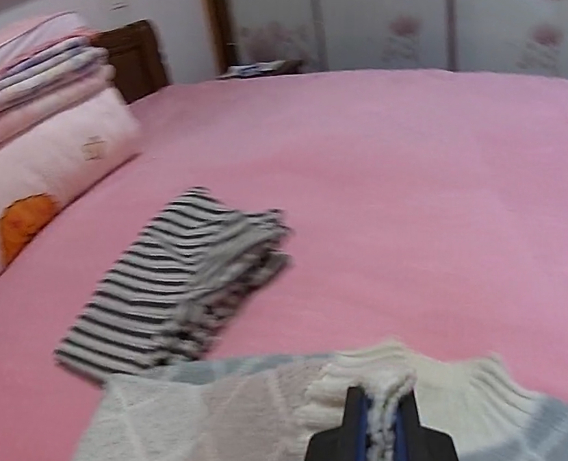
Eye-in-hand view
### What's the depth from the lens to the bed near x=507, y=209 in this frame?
47.7 cm.

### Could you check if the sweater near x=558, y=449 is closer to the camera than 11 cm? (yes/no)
No.

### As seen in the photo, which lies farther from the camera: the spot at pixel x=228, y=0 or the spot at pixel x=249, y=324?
The spot at pixel x=228, y=0.

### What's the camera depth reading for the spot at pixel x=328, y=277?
45.2 cm.

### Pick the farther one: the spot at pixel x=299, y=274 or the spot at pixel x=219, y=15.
The spot at pixel x=219, y=15.

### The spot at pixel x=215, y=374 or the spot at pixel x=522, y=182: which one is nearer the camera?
The spot at pixel x=215, y=374.

